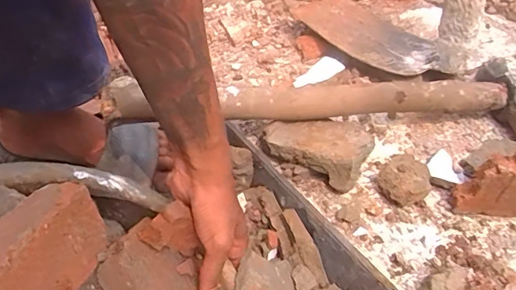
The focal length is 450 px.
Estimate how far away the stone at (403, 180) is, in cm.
49.2
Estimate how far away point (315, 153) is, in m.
0.492
